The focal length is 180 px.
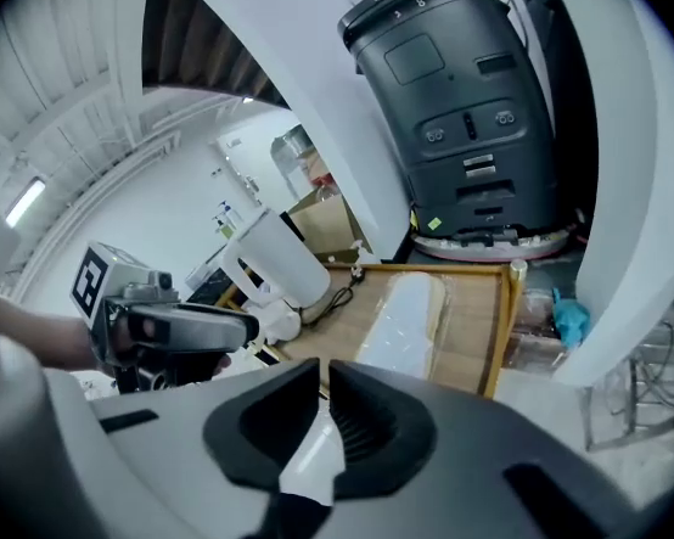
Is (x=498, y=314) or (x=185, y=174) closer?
(x=498, y=314)

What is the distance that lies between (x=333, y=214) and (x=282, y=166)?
1388 mm

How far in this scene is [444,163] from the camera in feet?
1.768

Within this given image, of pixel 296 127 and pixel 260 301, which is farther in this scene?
pixel 296 127

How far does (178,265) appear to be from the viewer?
7.215 ft

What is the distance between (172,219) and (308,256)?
2940 mm

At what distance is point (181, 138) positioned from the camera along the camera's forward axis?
6.518 ft

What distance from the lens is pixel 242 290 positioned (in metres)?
0.373

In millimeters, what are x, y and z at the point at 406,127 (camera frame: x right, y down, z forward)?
(245, -492, 529)

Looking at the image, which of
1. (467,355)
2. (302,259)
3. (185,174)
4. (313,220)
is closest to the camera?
(467,355)

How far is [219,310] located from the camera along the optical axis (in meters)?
0.178

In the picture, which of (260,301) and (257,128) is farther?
(257,128)

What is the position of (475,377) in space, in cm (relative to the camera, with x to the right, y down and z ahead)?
(17.5, 13.5, 18.1)

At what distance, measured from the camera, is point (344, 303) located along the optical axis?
0.421 meters

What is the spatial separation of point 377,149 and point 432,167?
315 mm

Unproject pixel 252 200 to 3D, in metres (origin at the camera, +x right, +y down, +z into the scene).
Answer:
(-1.446, -1.205, 2.889)

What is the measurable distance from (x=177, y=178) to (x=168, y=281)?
10.668 ft

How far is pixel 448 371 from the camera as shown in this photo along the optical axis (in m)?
0.207

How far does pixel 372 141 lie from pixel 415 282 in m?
0.741

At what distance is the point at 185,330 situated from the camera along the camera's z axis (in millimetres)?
103

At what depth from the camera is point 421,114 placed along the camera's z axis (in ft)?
1.535

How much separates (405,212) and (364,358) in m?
0.908

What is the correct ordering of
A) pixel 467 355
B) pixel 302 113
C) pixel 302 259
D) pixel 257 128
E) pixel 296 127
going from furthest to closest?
pixel 257 128 > pixel 296 127 > pixel 302 113 > pixel 302 259 > pixel 467 355
